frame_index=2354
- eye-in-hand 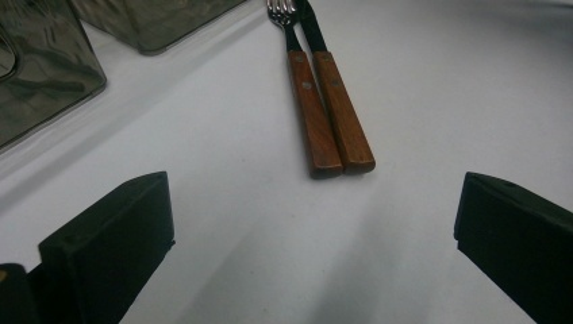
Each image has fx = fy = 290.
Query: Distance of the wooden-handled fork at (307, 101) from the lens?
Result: 16.8 cm
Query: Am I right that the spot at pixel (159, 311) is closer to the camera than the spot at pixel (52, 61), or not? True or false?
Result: True
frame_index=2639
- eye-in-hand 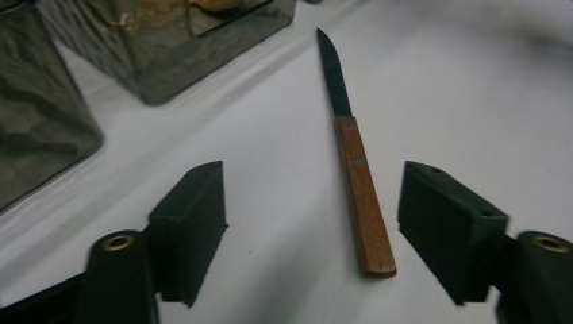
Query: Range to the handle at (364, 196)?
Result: 15.0 cm
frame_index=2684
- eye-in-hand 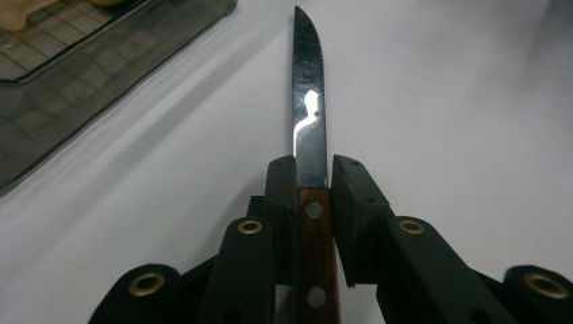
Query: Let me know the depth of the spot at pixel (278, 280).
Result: 7.5 cm
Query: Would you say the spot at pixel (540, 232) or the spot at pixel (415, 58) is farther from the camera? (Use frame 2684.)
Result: The spot at pixel (415, 58)
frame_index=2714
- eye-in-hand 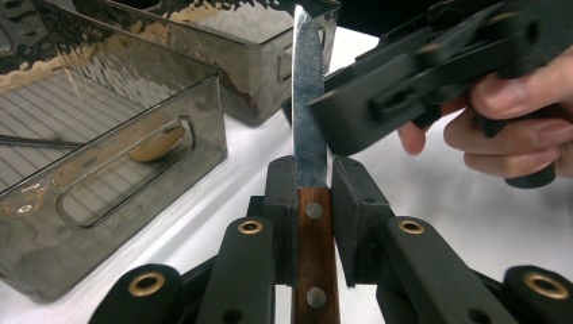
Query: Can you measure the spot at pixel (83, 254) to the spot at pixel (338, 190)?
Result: 15.3 cm
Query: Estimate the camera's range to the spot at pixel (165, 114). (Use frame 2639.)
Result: 17.6 cm
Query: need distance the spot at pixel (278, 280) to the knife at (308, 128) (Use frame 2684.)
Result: 5.5 cm
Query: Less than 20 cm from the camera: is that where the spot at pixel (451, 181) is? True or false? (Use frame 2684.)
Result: True
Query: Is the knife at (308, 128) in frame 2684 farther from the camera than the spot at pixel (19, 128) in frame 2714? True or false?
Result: False
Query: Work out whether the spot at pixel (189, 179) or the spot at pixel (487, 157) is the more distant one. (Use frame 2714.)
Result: The spot at pixel (189, 179)
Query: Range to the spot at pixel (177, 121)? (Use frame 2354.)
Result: 16.6 cm
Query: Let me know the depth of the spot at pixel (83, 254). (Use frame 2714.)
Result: 16.0 cm
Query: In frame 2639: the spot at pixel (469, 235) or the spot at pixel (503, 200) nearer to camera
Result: The spot at pixel (469, 235)
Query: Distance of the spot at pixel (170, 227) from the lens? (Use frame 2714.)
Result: 19.5 cm
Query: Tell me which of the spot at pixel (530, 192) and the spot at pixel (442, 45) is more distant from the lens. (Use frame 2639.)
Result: The spot at pixel (442, 45)
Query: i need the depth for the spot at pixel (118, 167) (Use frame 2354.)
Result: 14.5 cm
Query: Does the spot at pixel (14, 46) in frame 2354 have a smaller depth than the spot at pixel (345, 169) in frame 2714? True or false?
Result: False
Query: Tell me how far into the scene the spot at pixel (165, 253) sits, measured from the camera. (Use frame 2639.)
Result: 6.6 cm
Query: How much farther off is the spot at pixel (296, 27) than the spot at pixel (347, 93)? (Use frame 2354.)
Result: 5.7 cm
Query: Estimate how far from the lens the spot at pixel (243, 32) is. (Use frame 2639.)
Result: 20.2 cm
